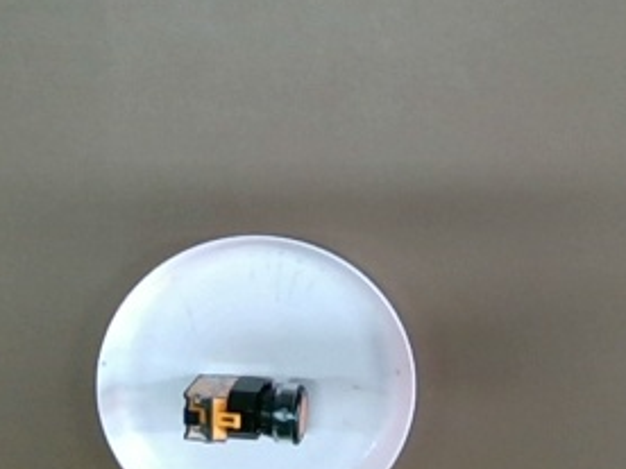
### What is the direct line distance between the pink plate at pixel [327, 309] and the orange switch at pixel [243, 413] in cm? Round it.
Estimated: 8 cm.

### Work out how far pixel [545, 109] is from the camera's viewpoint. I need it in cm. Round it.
Its depth is about 50 cm.

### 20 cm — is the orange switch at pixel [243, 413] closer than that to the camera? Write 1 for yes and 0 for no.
0

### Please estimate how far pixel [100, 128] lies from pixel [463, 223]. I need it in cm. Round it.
The distance is about 22 cm.

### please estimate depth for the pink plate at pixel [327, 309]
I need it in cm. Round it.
It's about 52 cm away.

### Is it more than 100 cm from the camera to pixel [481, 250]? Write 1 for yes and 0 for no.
0

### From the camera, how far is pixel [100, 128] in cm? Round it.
Approximately 50 cm.

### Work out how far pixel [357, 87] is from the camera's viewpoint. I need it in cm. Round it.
Roughly 50 cm from the viewpoint.

